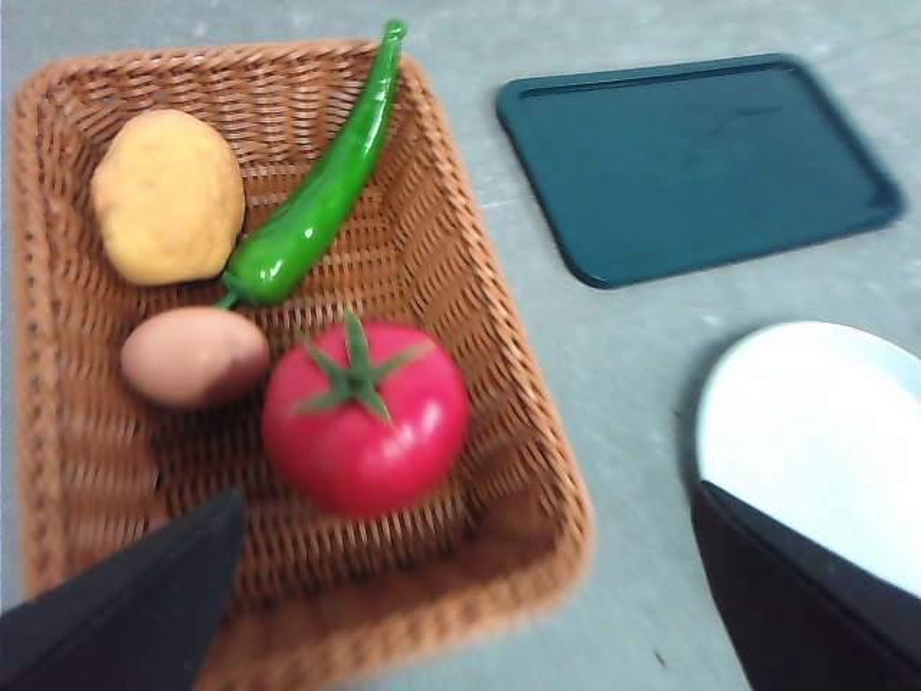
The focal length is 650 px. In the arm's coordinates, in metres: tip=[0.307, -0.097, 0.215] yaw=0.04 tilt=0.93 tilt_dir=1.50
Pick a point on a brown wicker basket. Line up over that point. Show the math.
Brown wicker basket: pixel (340, 598)
Where the gripper would land: (422, 620)
Offset right in the image: about -0.031 m
Offset up in the image: about 0.015 m
Image right, in the arm's axes = (cos(yaw), sin(yaw)) = (cos(0.04), sin(0.04)) = (0.999, 0.040)
Image up, in the arm's axes = (-sin(yaw), cos(yaw)) = (-0.040, 0.999)
Move = offset right * image right + offset up * image up = -0.031 * (0.999, 0.040) + 0.015 * (-0.040, 0.999) = (-0.032, 0.014) m
Target = tip + move = (0.307, -0.097) + (-0.032, 0.014) = (0.275, -0.083) m
Distance to move = sqrt((-0.032)^2 + 0.014^2) = 0.035 m
Lined up before the move (within 0.02 m)? 0.035 >= 0.02, so no
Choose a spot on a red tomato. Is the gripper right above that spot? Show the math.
Red tomato: pixel (360, 464)
Where the gripper would land: (422, 620)
Offset right in the image: about -0.026 m
Offset up in the image: about 0.050 m
Image right, in the arm's axes = (cos(yaw), sin(yaw)) = (cos(0.04), sin(0.04)) = (0.999, 0.040)
Image up, in the arm's axes = (-sin(yaw), cos(yaw)) = (-0.040, 0.999)
Move = offset right * image right + offset up * image up = -0.026 * (0.999, 0.040) + 0.050 * (-0.040, 0.999) = (-0.028, 0.049) m
Target = tip + move = (0.307, -0.097) + (-0.028, 0.049) = (0.279, -0.048) m
Distance to move = sqrt((-0.028)^2 + 0.049^2) = 0.056 m
Lined up (within 0.02 m)? 0.056 >= 0.02, so no
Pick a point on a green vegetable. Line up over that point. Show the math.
Green vegetable: pixel (269, 262)
Where the gripper would land: (422, 620)
Offset right in the image: about -0.077 m
Offset up in the image: about 0.157 m
Image right, in the arm's axes = (cos(yaw), sin(yaw)) = (cos(0.04), sin(0.04)) = (0.999, 0.040)
Image up, in the arm's axes = (-sin(yaw), cos(yaw)) = (-0.040, 0.999)
Move = offset right * image right + offset up * image up = -0.077 * (0.999, 0.040) + 0.157 * (-0.040, 0.999) = (-0.083, 0.154) m
Target = tip + move = (0.307, -0.097) + (-0.083, 0.154) = (0.224, 0.057) m
Distance to move = sqrt((-0.083)^2 + 0.154^2) = 0.175 m
Lined up before the move (within 0.02 m)? 0.175 >= 0.02, so no
